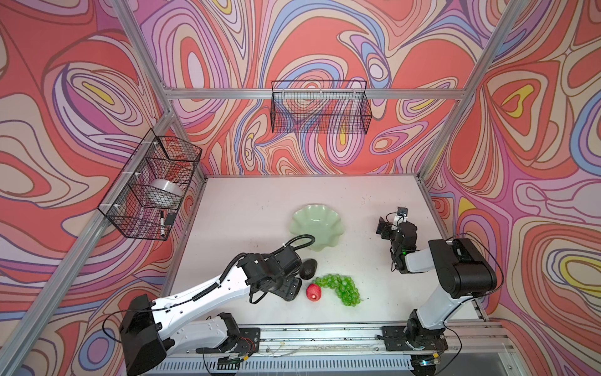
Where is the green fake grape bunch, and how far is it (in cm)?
(345, 288), 82.0 cm
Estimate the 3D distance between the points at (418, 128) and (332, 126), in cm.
40.8
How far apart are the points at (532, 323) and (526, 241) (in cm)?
23.9
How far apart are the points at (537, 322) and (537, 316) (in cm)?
1.8
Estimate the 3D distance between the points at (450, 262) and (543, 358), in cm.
48.9
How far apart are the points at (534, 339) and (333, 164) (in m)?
0.967
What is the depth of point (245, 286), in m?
0.492
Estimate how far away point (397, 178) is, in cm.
127.6
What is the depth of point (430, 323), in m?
0.622
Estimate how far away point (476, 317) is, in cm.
80.9
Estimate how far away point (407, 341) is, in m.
0.741
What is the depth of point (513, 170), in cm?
72.8
